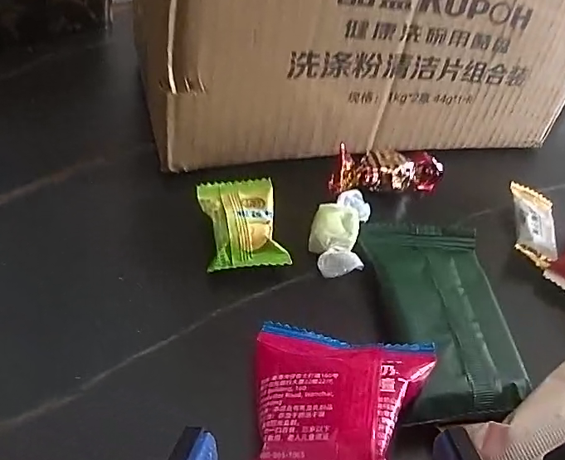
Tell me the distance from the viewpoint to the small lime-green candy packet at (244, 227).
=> Around 7.6 in.
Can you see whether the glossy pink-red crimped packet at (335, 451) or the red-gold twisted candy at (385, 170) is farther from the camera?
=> The red-gold twisted candy.
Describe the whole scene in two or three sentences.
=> Several wrapped candies and snack packets in different colors are scattered on a dark surface with pale veins. A brown cardboard box with printed Chinese text stands behind them. Parts of a gripper show at the bottom edge of the view.
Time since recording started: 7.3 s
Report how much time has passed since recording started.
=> 7.3 s
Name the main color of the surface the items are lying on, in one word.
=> Black
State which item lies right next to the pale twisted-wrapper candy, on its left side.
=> The lime-green packet
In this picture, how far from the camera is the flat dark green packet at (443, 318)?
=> Around 6.8 in.
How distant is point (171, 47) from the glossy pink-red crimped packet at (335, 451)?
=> Around 6.0 in.
